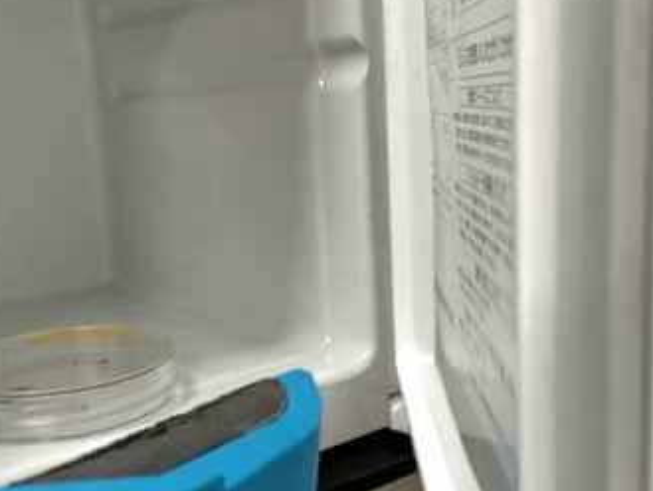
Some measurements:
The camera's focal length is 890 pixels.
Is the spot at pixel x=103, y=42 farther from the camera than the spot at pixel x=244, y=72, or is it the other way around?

spot at pixel x=103, y=42

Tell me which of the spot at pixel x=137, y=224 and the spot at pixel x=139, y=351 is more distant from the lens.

spot at pixel x=137, y=224

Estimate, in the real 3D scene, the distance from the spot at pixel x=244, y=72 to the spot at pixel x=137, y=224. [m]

0.153

